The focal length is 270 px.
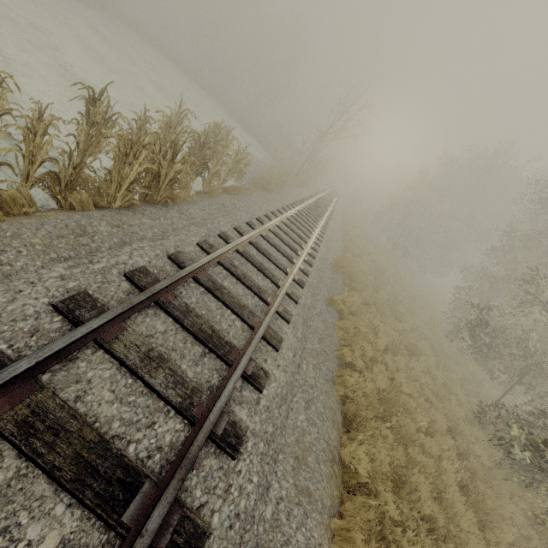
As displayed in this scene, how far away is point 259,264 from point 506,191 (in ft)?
107

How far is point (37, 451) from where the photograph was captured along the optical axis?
6.50 ft

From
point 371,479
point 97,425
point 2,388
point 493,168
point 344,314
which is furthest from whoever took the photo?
point 493,168

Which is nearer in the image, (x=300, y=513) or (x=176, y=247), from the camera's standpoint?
(x=300, y=513)

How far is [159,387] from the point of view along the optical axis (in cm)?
290

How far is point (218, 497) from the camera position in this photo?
2.55 metres

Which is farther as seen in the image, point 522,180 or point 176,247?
point 522,180

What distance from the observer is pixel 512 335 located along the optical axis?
465 inches

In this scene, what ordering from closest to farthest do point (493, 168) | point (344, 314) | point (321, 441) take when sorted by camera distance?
point (321, 441) < point (344, 314) < point (493, 168)

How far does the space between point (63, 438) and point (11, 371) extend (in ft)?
2.13

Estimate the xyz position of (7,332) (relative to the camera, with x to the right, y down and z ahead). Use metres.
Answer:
(-2.37, 0.52, 2.43)

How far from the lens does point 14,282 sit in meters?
2.90

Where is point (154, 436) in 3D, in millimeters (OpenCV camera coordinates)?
(-1128, 1533, 2588)

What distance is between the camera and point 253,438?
324cm

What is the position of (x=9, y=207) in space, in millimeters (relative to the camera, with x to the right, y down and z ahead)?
(-3826, -961, 3969)

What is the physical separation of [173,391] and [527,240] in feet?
62.7

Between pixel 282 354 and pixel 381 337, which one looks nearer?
pixel 282 354

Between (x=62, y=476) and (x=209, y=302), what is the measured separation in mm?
2767

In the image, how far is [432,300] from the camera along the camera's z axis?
26.4 metres

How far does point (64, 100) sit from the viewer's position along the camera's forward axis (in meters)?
8.50

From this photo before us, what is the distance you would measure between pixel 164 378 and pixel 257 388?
1.32m

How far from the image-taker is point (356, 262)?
16203mm
